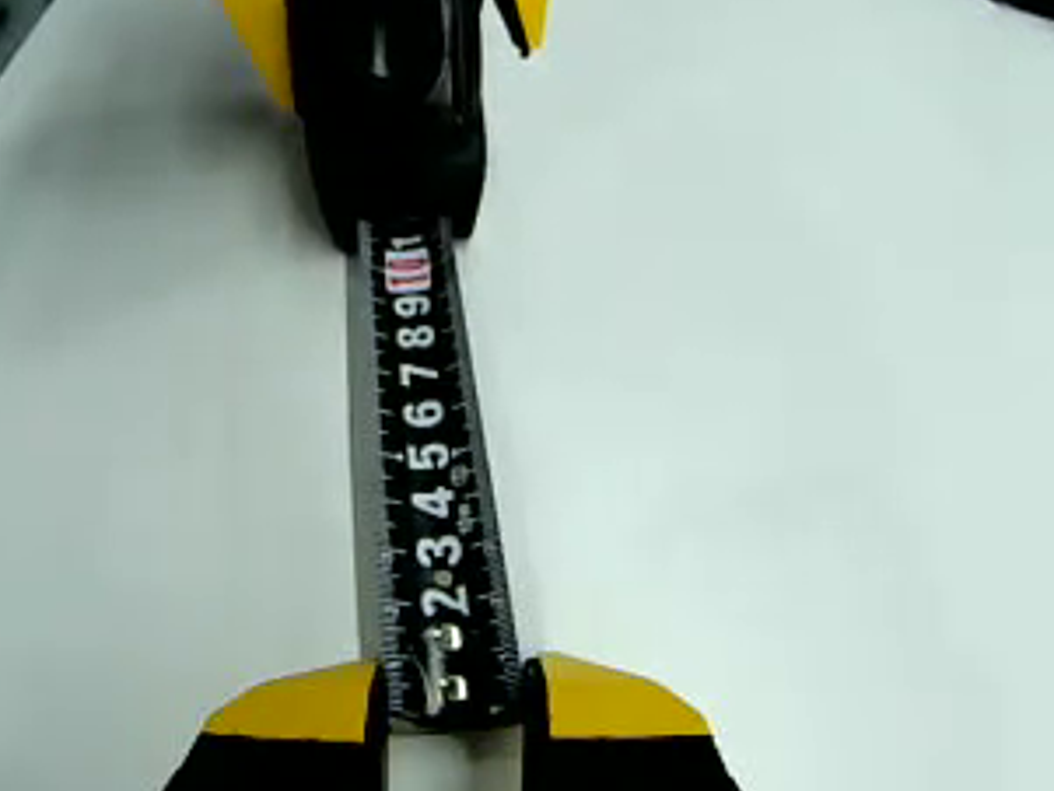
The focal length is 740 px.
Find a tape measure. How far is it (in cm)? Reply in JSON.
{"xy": [442, 638], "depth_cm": 11.5}
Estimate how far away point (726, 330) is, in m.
0.173
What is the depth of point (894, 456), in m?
0.148
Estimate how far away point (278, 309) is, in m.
0.180
